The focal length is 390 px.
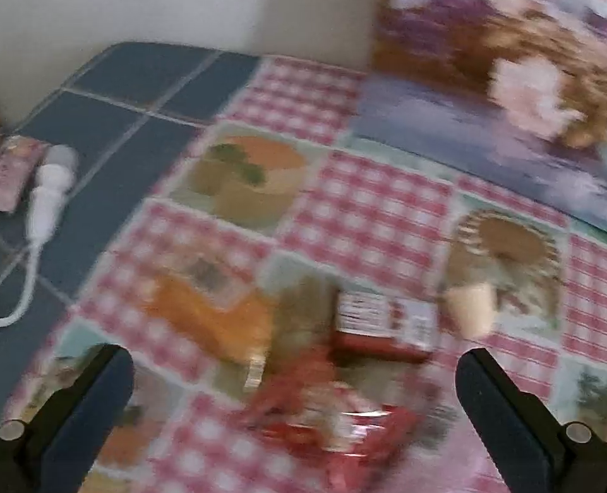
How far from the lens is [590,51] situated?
22.5 centimetres

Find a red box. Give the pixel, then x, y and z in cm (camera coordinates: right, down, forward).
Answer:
(383, 324), at (5.3, 5.2, 25.1)

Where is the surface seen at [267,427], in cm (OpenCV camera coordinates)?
(-2.1, 11.1, 22.0)

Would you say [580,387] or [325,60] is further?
[325,60]

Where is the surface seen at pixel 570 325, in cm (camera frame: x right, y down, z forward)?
(22.4, 6.8, 26.5)

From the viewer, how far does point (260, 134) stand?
1.265ft

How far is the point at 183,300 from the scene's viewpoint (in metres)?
0.245

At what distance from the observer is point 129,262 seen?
30.7 cm

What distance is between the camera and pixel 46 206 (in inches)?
12.31

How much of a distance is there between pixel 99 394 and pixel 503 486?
261mm

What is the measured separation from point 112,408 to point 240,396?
0.568ft

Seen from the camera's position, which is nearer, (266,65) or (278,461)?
(278,461)

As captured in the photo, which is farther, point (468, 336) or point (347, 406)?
point (468, 336)

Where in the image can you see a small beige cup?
(472, 311)

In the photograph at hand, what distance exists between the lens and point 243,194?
0.342 meters

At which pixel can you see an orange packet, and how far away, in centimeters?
[210,311], 23.8 centimeters

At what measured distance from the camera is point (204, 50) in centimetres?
49.0

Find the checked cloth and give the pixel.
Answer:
(367, 207)

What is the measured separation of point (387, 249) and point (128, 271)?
21.6 centimetres

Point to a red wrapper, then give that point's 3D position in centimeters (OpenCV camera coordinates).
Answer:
(336,428), at (1.9, 10.1, 19.9)

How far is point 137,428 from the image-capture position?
234mm

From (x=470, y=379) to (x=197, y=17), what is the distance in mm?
544
